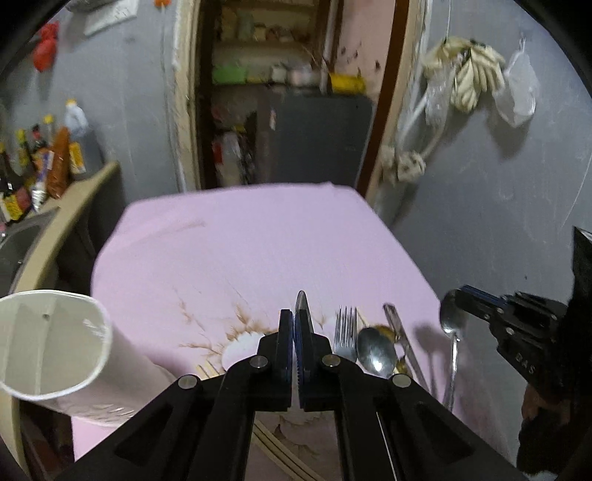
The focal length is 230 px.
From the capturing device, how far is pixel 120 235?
0.28 meters

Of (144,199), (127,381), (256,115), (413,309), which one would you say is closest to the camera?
(127,381)

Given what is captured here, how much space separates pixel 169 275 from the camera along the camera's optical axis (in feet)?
0.82

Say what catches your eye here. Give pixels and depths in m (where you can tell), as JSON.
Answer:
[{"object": "white utensil holder", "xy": [52, 344]}, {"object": "fork", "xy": [346, 329], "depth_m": 0.237}, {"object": "loose spoon", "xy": [376, 352], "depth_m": 0.202}]

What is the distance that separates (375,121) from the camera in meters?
0.74

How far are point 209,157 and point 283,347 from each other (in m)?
1.52

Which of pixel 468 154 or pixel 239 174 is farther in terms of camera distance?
pixel 239 174

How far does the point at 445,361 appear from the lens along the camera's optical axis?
0.21 meters

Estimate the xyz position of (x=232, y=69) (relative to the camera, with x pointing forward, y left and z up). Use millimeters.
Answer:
(1189, 438, 1366)

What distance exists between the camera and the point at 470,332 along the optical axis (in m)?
0.57

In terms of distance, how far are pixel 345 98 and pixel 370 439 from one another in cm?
120.2

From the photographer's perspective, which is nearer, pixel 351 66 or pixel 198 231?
pixel 198 231

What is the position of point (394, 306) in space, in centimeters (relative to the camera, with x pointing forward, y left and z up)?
(26.6, -13.0, -6.1)

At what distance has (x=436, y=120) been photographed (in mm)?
501

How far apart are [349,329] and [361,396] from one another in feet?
0.61

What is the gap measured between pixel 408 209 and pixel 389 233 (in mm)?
601

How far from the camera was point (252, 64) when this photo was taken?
130.5cm

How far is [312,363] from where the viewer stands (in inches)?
3.11
